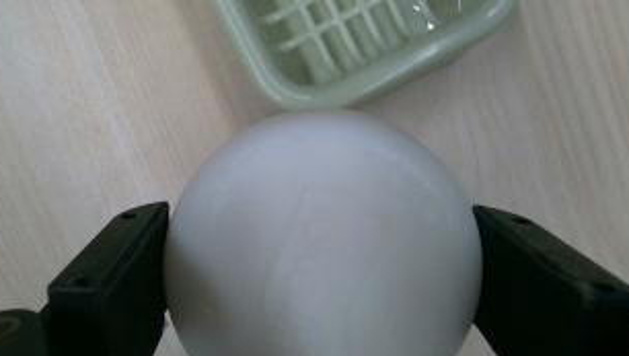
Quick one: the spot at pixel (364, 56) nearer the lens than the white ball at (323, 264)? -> no
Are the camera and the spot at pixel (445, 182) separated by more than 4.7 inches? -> no
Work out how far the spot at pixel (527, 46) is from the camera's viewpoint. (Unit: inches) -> It's about 6.7 inches away.
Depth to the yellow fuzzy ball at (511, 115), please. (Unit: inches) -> I don't see the yellow fuzzy ball anywhere in the frame.
